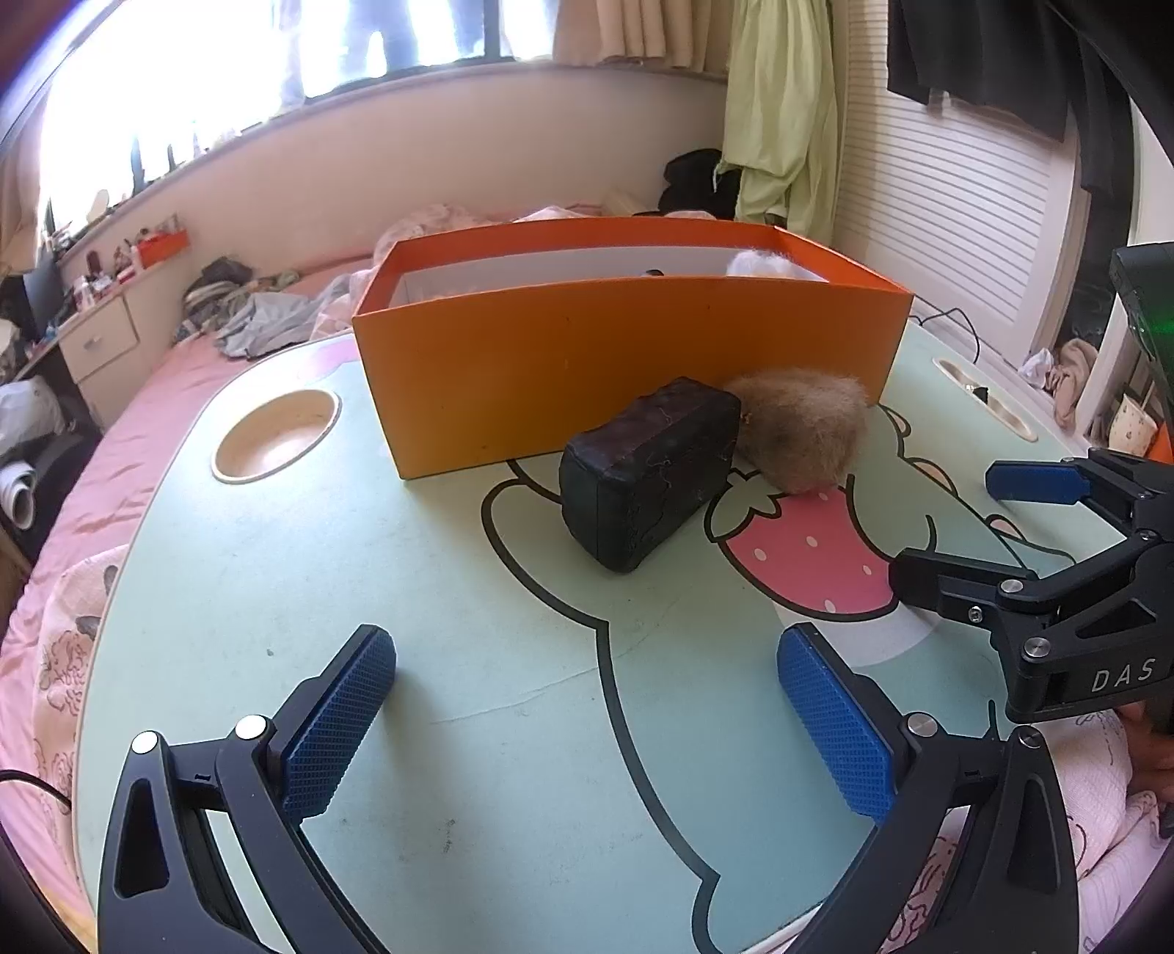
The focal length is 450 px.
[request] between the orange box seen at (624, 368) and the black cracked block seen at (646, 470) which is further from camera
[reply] The orange box.
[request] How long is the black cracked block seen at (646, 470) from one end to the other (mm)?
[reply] About 64 mm.
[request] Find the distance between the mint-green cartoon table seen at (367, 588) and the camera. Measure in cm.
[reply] About 12.7 cm.
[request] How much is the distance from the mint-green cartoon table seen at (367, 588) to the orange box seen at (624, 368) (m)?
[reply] About 0.112 m.
